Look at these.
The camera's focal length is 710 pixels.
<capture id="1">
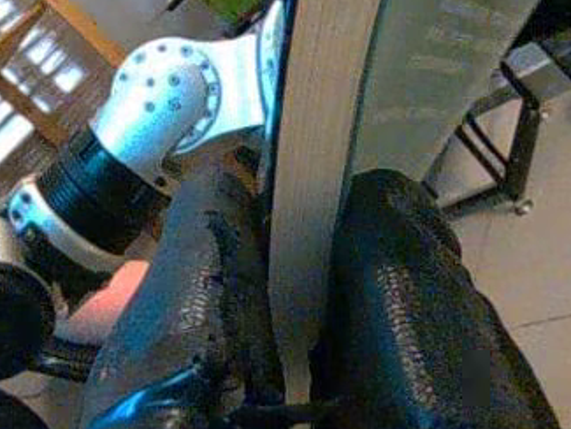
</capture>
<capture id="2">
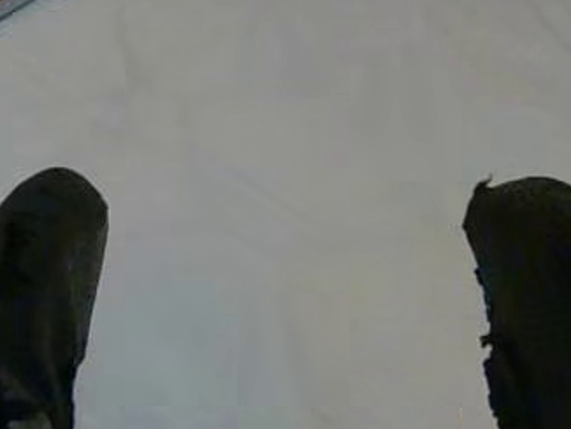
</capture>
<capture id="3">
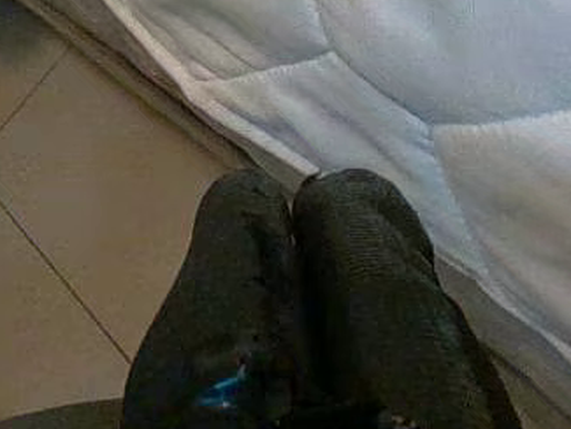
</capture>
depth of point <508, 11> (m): 0.152
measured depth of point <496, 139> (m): 0.169
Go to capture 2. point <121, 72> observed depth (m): 0.405
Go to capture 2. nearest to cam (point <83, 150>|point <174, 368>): point <174, 368>
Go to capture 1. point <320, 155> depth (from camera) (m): 0.068
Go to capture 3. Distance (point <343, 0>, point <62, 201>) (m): 0.762
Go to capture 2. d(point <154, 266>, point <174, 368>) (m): 0.049
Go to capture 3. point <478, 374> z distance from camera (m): 0.066
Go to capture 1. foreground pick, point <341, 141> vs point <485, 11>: point <341, 141>
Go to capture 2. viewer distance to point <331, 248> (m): 0.340
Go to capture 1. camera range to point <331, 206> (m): 0.073
